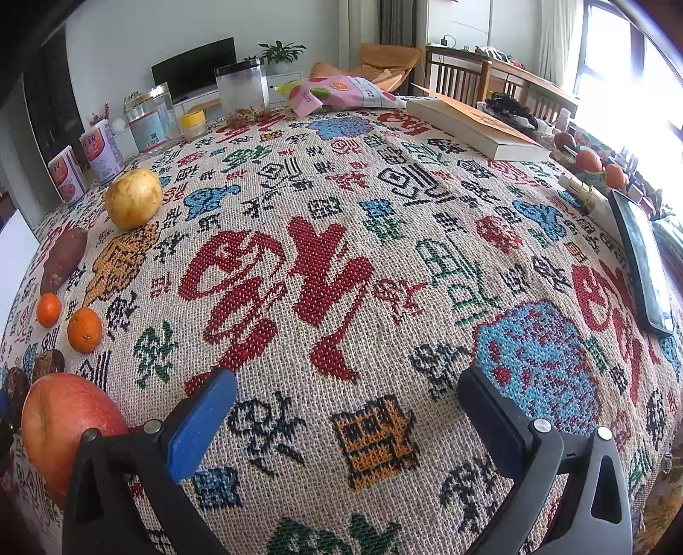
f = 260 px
Verify: the spot at (x=243, y=454) has smaller depth from the camera than the spot at (x=141, y=333).
A: Yes
B: No
=> A: Yes
quick check: the spot at (x=285, y=71) or the spot at (x=161, y=319) closer to cam?
A: the spot at (x=285, y=71)
B: the spot at (x=161, y=319)
=> B: the spot at (x=161, y=319)
Work out how far the spot at (x=253, y=150) is from the camera's viewpoint.
A: 0.269 meters
B: 0.169 meters
C: 0.106 meters
D: 0.429 meters
=> A: 0.269 meters
Identify the one closer to the camera: the spot at (x=446, y=369) or the spot at (x=489, y=257).
A: the spot at (x=489, y=257)
B: the spot at (x=446, y=369)
=> B: the spot at (x=446, y=369)
need distance the spot at (x=285, y=71) to the spot at (x=489, y=257)
A: 2.825 meters
B: 4.978 meters
C: 0.910 meters
D: 1.603 meters
=> A: 2.825 meters
What is the direct line distance between the spot at (x=243, y=454) and the spot at (x=446, y=369)?
A: 0.098 meters
B: 0.235 meters
C: 0.152 meters
D: 0.064 meters
=> A: 0.098 meters
